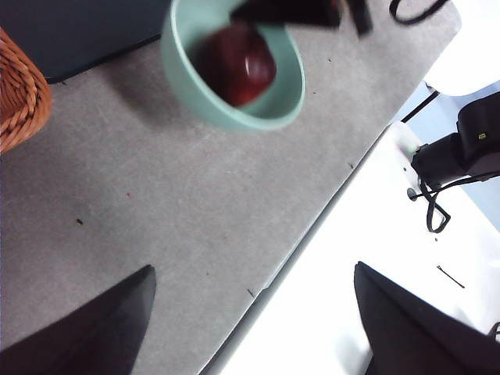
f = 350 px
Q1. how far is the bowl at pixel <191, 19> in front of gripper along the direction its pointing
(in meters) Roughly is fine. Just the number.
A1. 0.21

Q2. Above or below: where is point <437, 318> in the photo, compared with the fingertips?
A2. below

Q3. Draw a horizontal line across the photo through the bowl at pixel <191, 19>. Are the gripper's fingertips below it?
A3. yes

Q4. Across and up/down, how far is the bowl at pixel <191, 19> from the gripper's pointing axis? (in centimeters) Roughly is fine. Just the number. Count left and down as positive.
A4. [5, -10]

